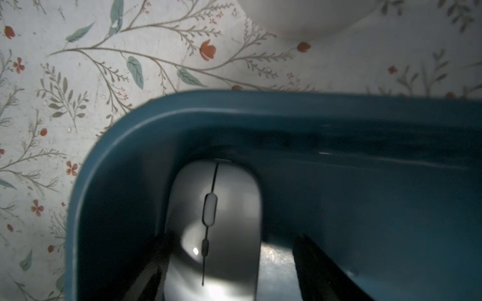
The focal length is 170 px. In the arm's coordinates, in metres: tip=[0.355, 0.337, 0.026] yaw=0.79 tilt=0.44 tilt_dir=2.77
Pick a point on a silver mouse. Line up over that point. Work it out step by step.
Silver mouse: pixel (213, 221)
Spot straight below the gripper: (235, 244)
Error right in the image ≈ -0.010 m
Error up in the image ≈ 0.016 m
Image right, in the arm's axes = (cos(yaw), sin(yaw)) = (cos(0.79), sin(0.79)) = (0.704, 0.710)
Image up, in the arm's axes = (-sin(yaw), cos(yaw)) = (-0.710, 0.704)
Move = error right · image right + error up · image up = -0.010 · (0.704, 0.710) + 0.016 · (-0.710, 0.704) = (-0.018, 0.004) m
New position = tip + move = (0.355, 0.337) + (-0.018, 0.004) = (0.337, 0.341) m
Distance to move = √((-0.018)² + 0.004²) = 0.018 m
Already lined up (within 0.02 m)? 0.018 < 0.02, so yes
